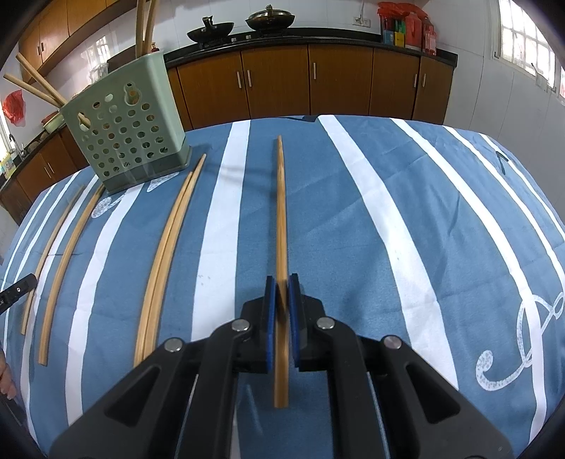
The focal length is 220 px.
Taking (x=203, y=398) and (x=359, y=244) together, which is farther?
(x=359, y=244)

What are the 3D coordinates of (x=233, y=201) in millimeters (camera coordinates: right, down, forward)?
(-42, -25, 187)

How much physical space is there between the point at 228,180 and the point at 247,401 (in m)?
0.188

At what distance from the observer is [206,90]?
1.032 m

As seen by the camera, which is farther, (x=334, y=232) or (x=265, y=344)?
(x=334, y=232)

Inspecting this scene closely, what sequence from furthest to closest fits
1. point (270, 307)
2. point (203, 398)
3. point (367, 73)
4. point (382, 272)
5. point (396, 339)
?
point (367, 73) > point (382, 272) > point (270, 307) > point (396, 339) > point (203, 398)

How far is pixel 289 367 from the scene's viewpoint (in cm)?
9.9

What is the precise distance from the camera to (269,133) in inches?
10.64

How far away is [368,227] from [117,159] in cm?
27.8

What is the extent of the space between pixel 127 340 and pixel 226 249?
0.103 meters

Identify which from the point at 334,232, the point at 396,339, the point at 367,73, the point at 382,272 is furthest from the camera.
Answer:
the point at 367,73

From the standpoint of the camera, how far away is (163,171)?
227 millimetres

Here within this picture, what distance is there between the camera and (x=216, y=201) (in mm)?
189

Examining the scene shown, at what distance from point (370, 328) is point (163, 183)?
243 mm

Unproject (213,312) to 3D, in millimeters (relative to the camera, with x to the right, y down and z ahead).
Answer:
(-42, 51, 123)

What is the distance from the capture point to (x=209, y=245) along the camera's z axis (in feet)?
0.515

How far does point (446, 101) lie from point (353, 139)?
5.749 ft

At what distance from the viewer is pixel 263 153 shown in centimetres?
23.7

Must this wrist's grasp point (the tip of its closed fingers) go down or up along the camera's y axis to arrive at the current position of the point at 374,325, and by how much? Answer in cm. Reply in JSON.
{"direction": "down", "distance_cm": 1.9}

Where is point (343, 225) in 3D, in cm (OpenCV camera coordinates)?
(4.6, -0.4, 15.9)

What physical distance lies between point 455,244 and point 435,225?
0.025m

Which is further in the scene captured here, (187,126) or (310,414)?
(187,126)

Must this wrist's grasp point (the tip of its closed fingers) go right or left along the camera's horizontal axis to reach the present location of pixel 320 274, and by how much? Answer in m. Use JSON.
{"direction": "right", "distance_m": 0.024}

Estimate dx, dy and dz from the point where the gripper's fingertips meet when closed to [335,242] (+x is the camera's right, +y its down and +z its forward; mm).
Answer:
(37, -28, 21)

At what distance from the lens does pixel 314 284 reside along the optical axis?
131 millimetres

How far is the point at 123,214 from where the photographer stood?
0.192 m

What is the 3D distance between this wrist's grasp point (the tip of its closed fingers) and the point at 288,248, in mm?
32
